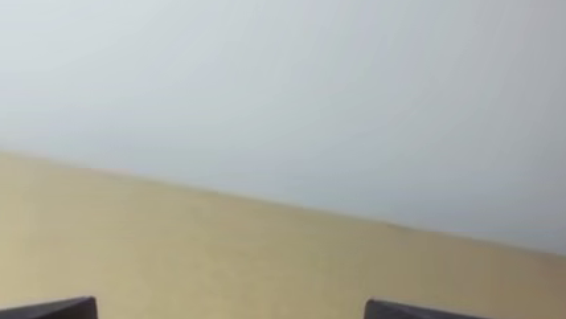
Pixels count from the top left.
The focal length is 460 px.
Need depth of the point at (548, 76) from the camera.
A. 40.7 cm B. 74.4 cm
B. 74.4 cm
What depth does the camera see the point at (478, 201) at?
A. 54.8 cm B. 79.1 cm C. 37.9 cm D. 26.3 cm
B. 79.1 cm
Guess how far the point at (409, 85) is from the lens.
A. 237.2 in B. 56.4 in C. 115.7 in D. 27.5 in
D. 27.5 in
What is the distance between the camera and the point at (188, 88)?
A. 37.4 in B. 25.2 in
B. 25.2 in
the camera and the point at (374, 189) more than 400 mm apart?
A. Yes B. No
A. Yes
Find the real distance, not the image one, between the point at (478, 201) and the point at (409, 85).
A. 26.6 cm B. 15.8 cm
A. 26.6 cm
